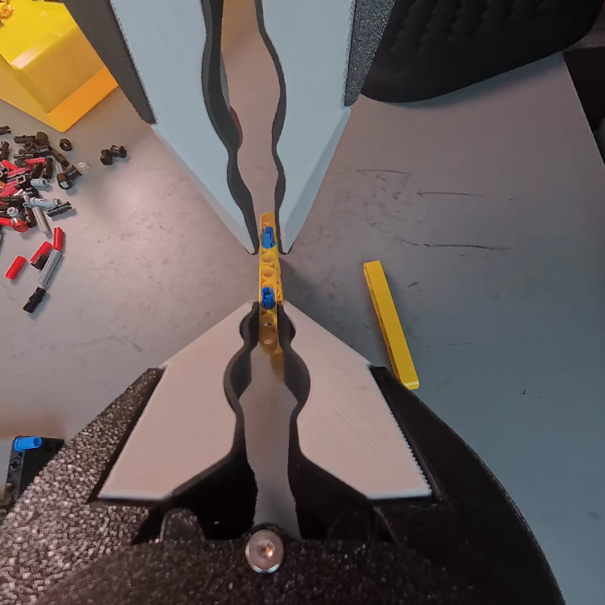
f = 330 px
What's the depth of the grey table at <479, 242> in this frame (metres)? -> Estimated at 0.200m.
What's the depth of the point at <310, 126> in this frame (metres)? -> Estimated at 0.117m.
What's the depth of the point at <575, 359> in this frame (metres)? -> Estimated at 0.169m.
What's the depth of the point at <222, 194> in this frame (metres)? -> Estimated at 0.131m.
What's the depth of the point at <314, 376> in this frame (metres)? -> Estimated at 0.093m.
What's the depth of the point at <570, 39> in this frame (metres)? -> Estimated at 0.266m.
